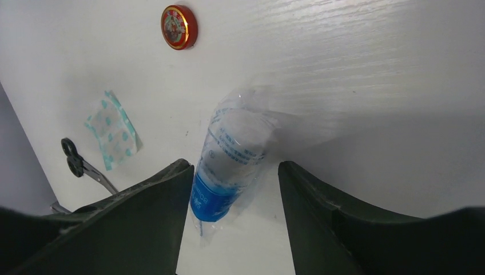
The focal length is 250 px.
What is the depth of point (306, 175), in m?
0.117
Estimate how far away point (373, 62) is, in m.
0.105
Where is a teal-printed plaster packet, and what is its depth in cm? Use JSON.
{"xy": [108, 123], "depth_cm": 26.0}
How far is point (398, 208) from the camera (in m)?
0.122
